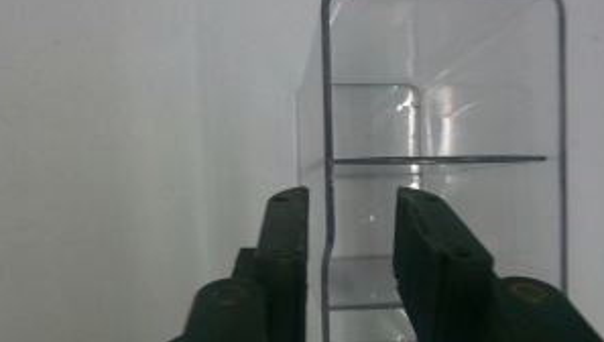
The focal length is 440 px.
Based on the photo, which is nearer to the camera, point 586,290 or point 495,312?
point 495,312

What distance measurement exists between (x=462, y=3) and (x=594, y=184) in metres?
0.110

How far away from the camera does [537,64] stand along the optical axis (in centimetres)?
21.5

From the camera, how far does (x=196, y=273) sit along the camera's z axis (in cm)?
20.0

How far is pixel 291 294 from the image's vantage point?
7.5cm

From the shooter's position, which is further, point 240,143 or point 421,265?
point 240,143

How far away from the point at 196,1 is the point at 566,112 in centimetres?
18.4

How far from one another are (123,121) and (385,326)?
0.153m

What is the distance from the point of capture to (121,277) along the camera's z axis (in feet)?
0.649

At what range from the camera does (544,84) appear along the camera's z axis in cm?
21.5

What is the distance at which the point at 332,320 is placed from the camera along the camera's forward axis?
203 mm

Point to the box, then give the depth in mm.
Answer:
[440,86], 211 mm

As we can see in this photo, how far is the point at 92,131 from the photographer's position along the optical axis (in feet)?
0.654

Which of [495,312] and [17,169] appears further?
[17,169]

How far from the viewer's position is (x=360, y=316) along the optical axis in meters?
0.204

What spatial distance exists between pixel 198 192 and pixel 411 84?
111 millimetres

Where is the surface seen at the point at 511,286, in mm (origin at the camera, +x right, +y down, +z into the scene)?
(36, 20, 73)

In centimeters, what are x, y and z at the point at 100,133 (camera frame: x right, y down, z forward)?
(-8.9, -1.7, 20.0)
